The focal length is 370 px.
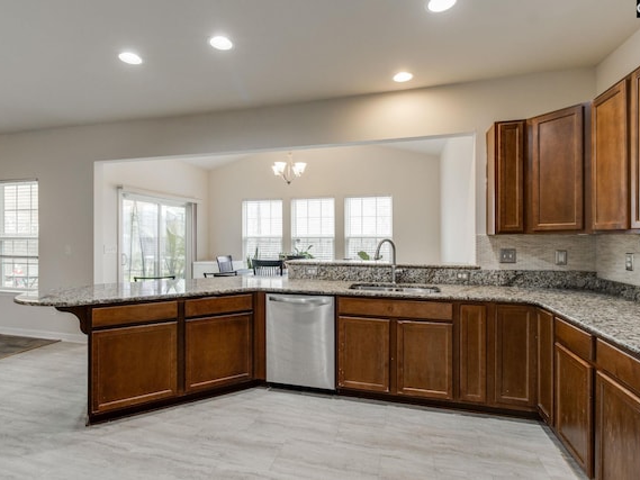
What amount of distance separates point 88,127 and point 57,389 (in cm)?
299

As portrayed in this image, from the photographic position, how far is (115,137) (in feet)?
14.0

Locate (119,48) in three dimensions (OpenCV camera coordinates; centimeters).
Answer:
(-144, -137, 261)

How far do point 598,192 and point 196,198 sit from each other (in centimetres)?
659

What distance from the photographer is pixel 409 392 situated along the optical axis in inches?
109

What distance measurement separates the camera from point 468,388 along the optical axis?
2.67 m

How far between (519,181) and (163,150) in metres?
3.56

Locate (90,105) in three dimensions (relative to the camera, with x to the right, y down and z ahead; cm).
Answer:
(-235, -138, 370)

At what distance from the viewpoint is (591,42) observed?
2.60 m

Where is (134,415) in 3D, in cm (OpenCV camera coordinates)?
(-134, 126, 262)

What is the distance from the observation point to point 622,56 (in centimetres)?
262

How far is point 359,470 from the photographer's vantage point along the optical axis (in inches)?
79.8

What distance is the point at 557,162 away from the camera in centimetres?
264

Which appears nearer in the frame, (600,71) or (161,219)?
(600,71)

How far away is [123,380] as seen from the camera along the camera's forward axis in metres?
2.54

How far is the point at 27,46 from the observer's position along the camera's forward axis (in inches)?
101

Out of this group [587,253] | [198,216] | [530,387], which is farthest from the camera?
[198,216]

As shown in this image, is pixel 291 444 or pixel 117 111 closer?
pixel 291 444

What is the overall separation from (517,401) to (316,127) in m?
2.83

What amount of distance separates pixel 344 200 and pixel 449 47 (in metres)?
4.67

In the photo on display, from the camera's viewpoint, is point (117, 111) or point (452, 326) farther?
point (117, 111)

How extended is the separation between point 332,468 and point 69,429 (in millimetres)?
1771

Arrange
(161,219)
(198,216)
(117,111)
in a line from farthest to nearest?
(198,216) → (161,219) → (117,111)
